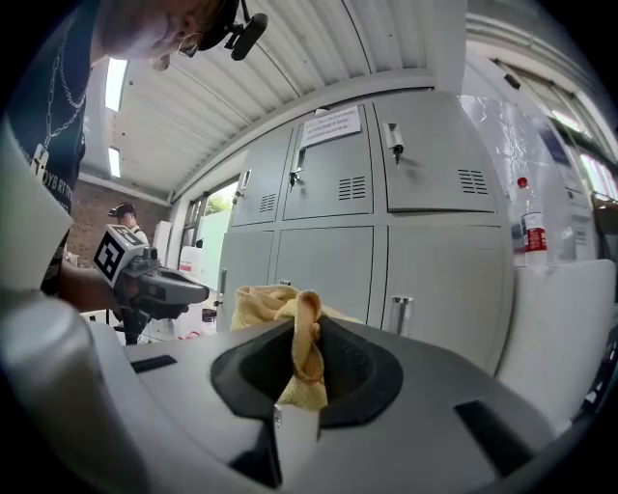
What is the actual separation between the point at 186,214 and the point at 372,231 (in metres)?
4.511

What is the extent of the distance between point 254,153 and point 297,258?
58.5cm

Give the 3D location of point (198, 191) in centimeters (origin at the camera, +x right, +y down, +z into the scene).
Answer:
(-256.0, -123.7, 275.2)

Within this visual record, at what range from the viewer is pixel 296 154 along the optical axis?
0.468 metres

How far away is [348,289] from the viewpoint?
0.310 meters

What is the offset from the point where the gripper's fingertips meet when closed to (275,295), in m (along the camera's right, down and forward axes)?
(-0.023, -0.009, 0.014)

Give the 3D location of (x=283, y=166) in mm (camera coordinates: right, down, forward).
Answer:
(-99, -290, 492)

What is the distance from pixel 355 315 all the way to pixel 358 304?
24 millimetres

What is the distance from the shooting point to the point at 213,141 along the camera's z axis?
5.670 ft

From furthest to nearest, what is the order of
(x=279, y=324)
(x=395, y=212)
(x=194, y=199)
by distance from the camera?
1. (x=194, y=199)
2. (x=395, y=212)
3. (x=279, y=324)

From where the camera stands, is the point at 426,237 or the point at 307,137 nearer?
the point at 426,237

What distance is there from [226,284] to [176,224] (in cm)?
398.0

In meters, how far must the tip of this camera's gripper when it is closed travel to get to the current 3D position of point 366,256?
0.238

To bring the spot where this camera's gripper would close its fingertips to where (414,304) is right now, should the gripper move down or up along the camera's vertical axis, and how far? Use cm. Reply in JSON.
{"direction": "down", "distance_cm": 6.2}

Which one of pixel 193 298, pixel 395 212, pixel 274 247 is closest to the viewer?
pixel 193 298

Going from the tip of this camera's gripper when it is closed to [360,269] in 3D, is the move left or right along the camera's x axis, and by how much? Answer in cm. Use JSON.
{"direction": "right", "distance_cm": 11.6}

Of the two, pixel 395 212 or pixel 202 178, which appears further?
pixel 202 178

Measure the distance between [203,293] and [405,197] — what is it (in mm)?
421

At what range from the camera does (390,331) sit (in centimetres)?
24.8

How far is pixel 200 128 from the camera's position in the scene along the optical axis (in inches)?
56.74

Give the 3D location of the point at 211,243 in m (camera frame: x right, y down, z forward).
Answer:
(-1.708, -0.032, 2.258)

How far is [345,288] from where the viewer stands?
1.030 ft

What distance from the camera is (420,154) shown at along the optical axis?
26.8 centimetres

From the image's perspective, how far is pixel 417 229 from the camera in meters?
0.260

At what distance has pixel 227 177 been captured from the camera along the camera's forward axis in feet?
7.263

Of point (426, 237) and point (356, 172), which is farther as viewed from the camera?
point (356, 172)

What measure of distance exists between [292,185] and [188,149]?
9.409ft
